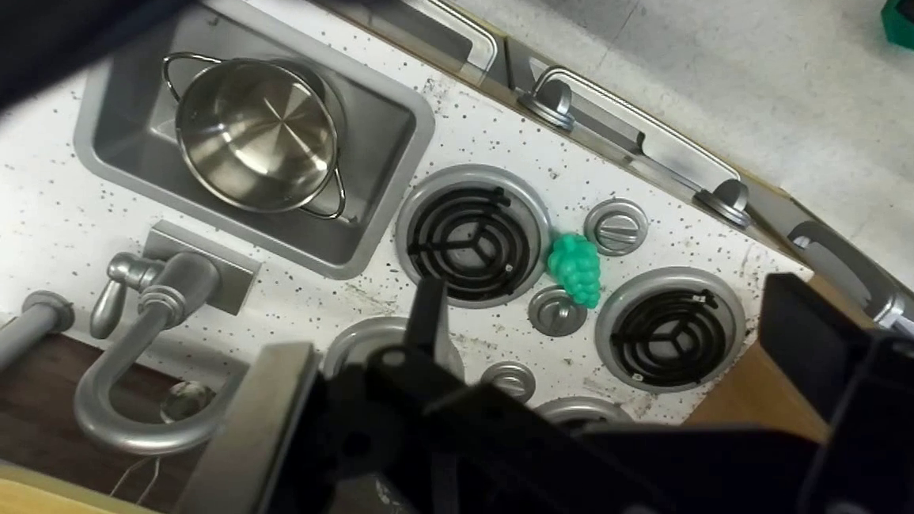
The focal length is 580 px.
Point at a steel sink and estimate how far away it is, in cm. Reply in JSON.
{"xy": [380, 142], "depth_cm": 48.6}
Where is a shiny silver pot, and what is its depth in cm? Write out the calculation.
Pixel: (257, 134)
Endpoints: (174, 129), (338, 140)
Span in pixels = √((338 − 174)² + (140 − 129)²) = 164 px
True span ≈ 13.4 cm
Distance = focal length × true span / span in pixels = 580 × 13.4 / 164 = 47.4 cm
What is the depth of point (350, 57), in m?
0.46
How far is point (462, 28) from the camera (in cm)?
58.8
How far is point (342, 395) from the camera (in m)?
0.11
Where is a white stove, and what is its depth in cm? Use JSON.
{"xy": [483, 335], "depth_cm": 55.2}
